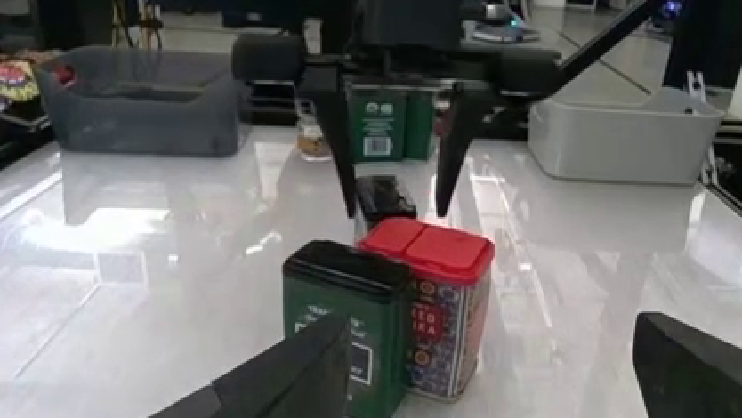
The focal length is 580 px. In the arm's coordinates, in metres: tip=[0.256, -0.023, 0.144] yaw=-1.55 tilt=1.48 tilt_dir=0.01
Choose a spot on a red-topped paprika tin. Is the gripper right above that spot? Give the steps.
Red-topped paprika tin: pixel (447, 255)
Going straight down, the gripper lands: below the picture
Offset right in the picture ≈ -0.003 m
Offset up in the picture ≈ 0.166 m
Picture right, in the arm's axes = (cos(yaw), sin(yaw)) = (cos(-1.55), sin(-1.55)) = (0.021, -1.000)
Picture up, in the arm's axes = (-sin(yaw), cos(yaw)) = (1.000, 0.021)
Move = offset right * picture right + offset up * picture up = -0.003 * (0.021, -1.000) + 0.166 * (1.000, 0.021) = (0.166, 0.006) m
Goal = tip + move = (0.256, -0.023) + (0.166, 0.006) = (0.422, -0.017) m
Distance to move = sqrt(0.166^2 + 0.006^2) = 0.166 m
Lined up (within 0.02 m)? 0.166 >= 0.02, so no
